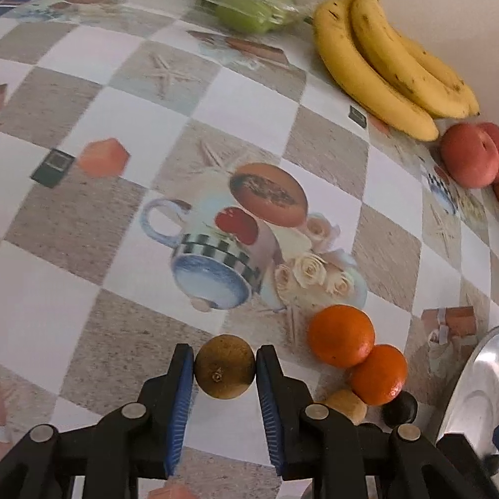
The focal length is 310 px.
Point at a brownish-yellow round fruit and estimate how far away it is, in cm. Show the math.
Position in the image: (225, 361)
Opposite edges: (224, 334), (224, 399)
Apparent size = 399 - 334 = 65 px
True size ≈ 2.6 cm
Distance from the camera = focal length × true size / apparent size = 310 × 2.6 / 65 = 12.4 cm
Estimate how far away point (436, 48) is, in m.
0.228
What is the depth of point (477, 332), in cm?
21.2
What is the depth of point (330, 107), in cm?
21.8
